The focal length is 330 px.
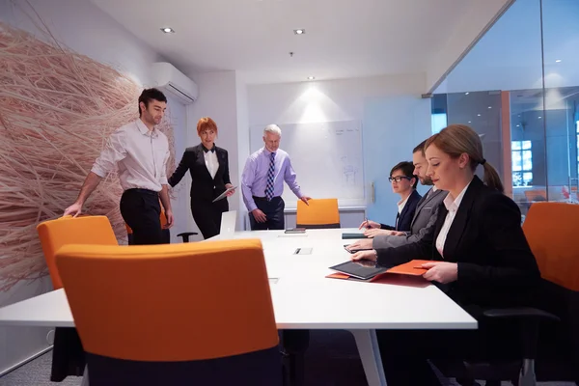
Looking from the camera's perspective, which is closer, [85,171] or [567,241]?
[567,241]

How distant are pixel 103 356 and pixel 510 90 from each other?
344 centimetres

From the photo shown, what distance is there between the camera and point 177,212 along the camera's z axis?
4680 millimetres

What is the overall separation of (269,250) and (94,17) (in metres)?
2.85

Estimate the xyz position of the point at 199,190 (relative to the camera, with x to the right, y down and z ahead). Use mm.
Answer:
(-923, -25, 3422)

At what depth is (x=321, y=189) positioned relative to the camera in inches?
219

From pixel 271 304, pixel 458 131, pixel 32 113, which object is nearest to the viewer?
pixel 271 304

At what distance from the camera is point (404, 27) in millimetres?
3777

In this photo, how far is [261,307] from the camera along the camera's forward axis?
628mm

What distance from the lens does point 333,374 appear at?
6.58 ft

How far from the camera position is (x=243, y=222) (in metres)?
5.23

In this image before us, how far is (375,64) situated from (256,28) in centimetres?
206

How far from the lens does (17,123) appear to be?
7.50 ft

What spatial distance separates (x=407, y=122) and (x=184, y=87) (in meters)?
3.45

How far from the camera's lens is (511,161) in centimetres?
292

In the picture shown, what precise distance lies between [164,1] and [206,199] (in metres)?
1.88

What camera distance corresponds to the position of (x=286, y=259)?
174 cm

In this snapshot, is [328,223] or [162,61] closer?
[328,223]

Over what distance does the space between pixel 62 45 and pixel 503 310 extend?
341 centimetres

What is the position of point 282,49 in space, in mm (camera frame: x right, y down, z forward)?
(-92, -1822, 4254)

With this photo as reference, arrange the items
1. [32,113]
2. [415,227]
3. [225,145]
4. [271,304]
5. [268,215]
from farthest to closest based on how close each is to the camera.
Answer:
[225,145] → [268,215] → [32,113] → [415,227] → [271,304]

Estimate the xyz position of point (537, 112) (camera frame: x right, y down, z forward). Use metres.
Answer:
(1.85, -0.60, 2.50)

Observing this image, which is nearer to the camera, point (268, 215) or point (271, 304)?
point (271, 304)
